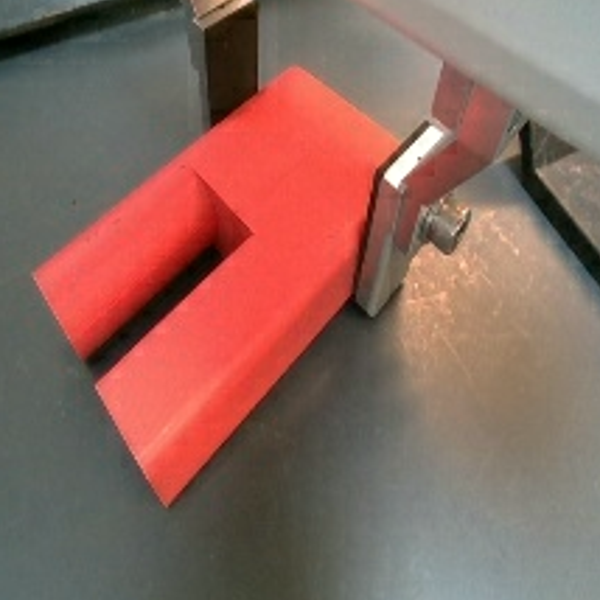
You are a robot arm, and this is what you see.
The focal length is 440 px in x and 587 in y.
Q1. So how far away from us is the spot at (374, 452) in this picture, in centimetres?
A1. 12.0

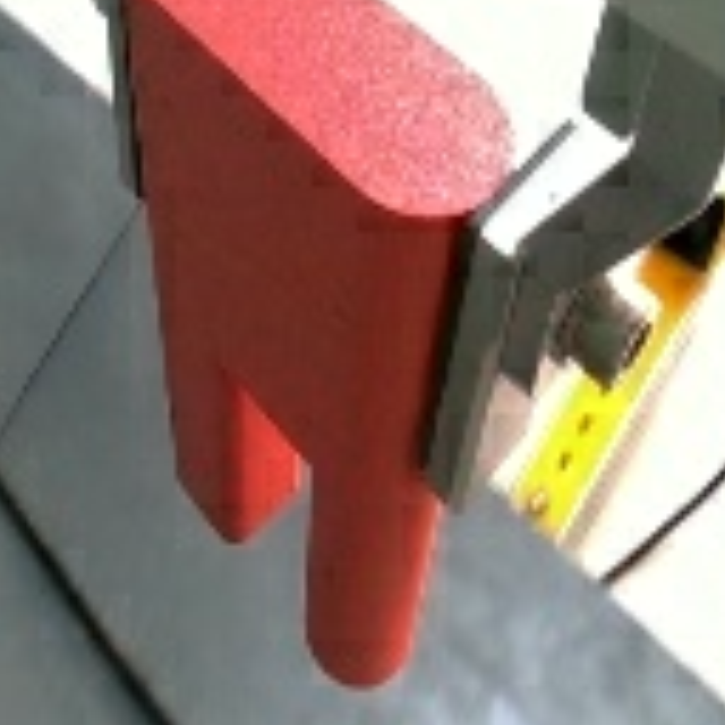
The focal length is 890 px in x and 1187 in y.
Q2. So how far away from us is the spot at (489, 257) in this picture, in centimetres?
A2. 14.4

